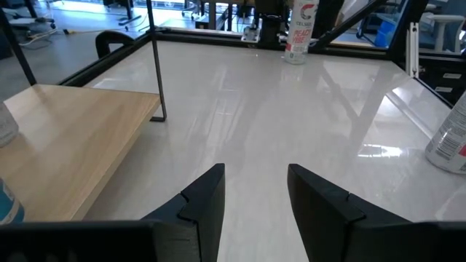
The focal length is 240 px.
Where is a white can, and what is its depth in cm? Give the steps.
Position in the image: (300, 17)
Opposite edges: (289, 29), (312, 33)
Apparent size = √((312 - 289)² + (33 - 29)²) = 23 px
Real size ≈ 5.7 cm
Depth = focal length · real size / apparent size = 240 · 5.7 / 23 = 59.5 cm
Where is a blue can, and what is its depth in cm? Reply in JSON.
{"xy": [12, 209], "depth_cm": 15.2}
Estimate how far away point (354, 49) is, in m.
0.74
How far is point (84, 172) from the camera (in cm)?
21.6
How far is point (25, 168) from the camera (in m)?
0.21
